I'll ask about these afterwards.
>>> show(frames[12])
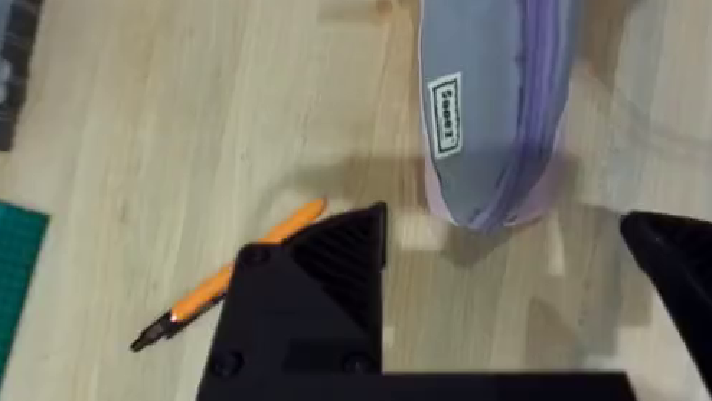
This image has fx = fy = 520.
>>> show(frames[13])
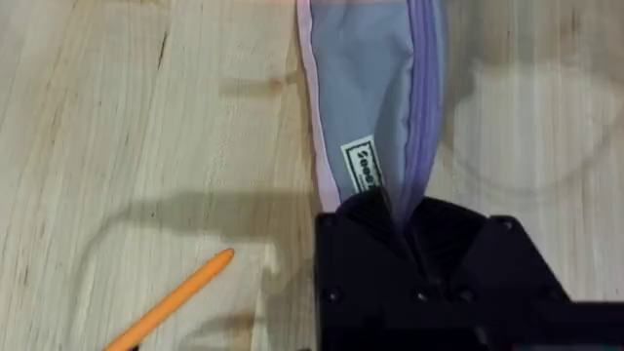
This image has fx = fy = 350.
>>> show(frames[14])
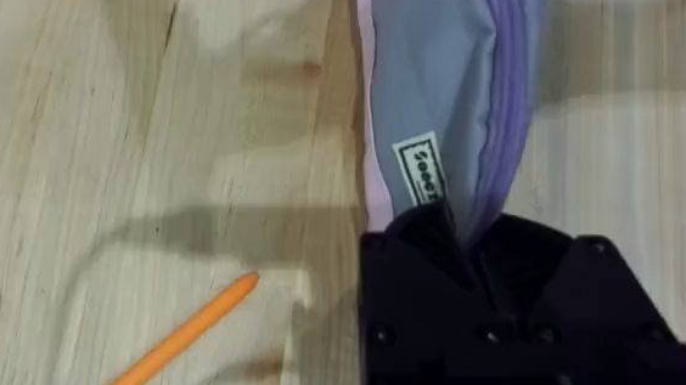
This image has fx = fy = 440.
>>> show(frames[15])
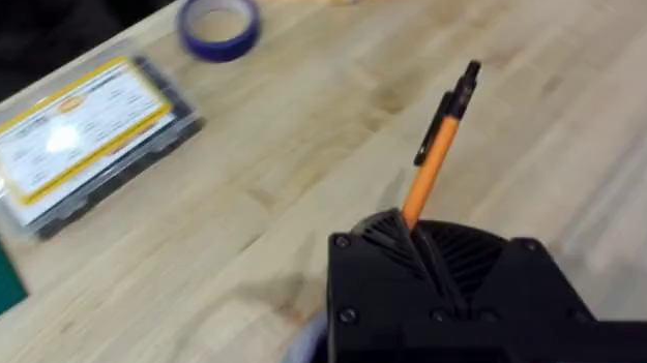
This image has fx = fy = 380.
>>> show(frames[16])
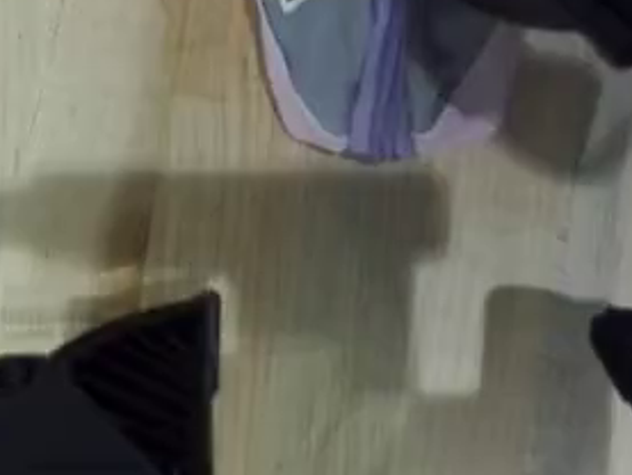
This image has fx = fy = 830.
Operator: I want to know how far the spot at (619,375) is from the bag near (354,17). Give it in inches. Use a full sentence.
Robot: The estimated distance from the bag near (354,17) to the spot at (619,375) is 4.7 inches.
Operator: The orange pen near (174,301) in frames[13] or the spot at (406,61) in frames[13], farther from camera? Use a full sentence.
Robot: Checking the orange pen near (174,301) in frames[13] against the spot at (406,61) in frames[13], the farther from the camera turns out to be the orange pen near (174,301) in frames[13].
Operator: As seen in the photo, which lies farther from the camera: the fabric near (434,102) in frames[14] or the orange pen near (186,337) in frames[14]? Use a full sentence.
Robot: Of the fabric near (434,102) in frames[14] and the orange pen near (186,337) in frames[14], the camera is farther from the orange pen.
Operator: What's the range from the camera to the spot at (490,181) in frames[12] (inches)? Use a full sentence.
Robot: Relative to the camera, the spot at (490,181) in frames[12] sits at a depth of 9.2 inches.
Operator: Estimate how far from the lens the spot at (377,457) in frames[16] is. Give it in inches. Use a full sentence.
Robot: From the look of it, the spot at (377,457) in frames[16] is 11.1 inches from the camera.
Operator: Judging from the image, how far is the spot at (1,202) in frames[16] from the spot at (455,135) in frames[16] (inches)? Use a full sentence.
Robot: The straight-line distance between the spot at (1,202) in frames[16] and the spot at (455,135) in frames[16] is 6.0 inches.
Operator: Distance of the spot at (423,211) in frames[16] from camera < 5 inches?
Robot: no
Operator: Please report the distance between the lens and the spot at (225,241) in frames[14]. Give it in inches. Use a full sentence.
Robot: The camera is separated from the spot at (225,241) in frames[14] by 9.7 inches.
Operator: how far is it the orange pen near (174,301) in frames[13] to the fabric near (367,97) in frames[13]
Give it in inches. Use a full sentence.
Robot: Taking depth into account, the orange pen near (174,301) in frames[13] and the fabric near (367,97) in frames[13] are 6.9 inches apart.
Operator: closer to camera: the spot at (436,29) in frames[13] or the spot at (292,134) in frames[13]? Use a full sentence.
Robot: Looking at the spot at (436,29) in frames[13] and the spot at (292,134) in frames[13], the camera sits closer to the spot at (436,29) in frames[13].
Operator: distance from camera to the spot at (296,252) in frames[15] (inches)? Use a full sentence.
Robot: Looking through the camera, the spot at (296,252) in frames[15] is about 14.5 inches away.
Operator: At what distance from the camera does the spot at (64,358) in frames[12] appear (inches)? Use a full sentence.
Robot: Relative to the camera, the spot at (64,358) in frames[12] sits at a depth of 13.4 inches.
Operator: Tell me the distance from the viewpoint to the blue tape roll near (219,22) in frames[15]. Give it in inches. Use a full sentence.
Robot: The camera's distance to the blue tape roll near (219,22) in frames[15] comes out to 18.2 inches.
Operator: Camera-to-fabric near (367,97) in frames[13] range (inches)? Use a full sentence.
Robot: In camera coordinates, the fabric near (367,97) in frames[13] has a depth of 7.7 inches.
